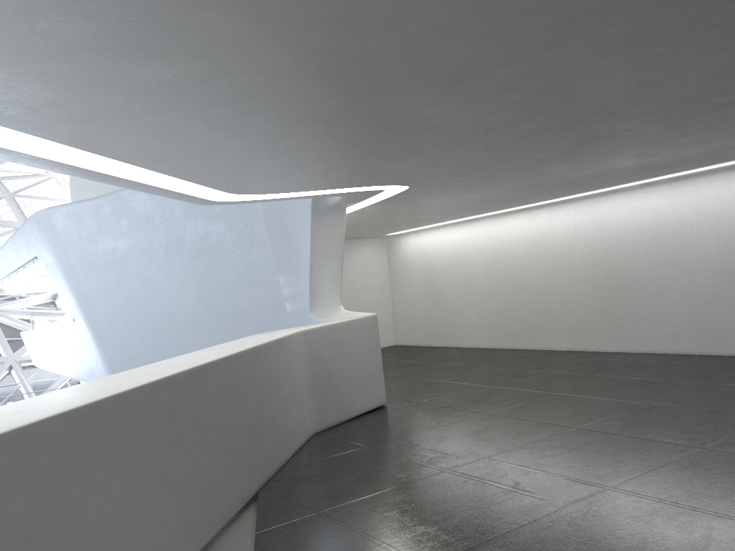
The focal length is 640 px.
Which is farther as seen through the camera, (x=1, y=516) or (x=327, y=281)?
(x=327, y=281)

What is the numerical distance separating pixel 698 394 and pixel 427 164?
223 inches

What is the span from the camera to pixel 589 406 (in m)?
10.0

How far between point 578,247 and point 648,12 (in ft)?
40.2

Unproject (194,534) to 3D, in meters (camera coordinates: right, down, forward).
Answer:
(-1.59, 2.38, 5.85)

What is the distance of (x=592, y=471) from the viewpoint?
6.96m

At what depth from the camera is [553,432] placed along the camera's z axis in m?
8.69

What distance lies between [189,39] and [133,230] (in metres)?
15.8

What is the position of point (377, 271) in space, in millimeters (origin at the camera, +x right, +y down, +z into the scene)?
(340, -138, 22325)

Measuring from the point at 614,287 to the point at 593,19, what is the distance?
12.0 m

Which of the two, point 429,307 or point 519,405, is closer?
point 519,405

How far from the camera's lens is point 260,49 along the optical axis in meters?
3.98

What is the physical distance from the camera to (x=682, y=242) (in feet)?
45.5

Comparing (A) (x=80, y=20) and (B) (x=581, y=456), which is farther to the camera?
(B) (x=581, y=456)

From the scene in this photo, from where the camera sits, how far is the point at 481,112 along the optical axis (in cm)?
647

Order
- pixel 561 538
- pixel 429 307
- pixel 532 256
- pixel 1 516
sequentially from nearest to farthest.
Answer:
pixel 1 516 → pixel 561 538 → pixel 532 256 → pixel 429 307

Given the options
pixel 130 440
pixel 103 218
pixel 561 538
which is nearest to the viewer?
pixel 130 440

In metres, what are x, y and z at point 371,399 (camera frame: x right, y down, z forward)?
(0.07, 2.24, 11.47)

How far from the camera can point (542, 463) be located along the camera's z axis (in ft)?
24.3

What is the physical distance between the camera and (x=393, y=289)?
22445mm

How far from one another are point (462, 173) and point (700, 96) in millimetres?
3948

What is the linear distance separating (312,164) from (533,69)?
3272 millimetres

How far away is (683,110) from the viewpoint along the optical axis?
733 cm
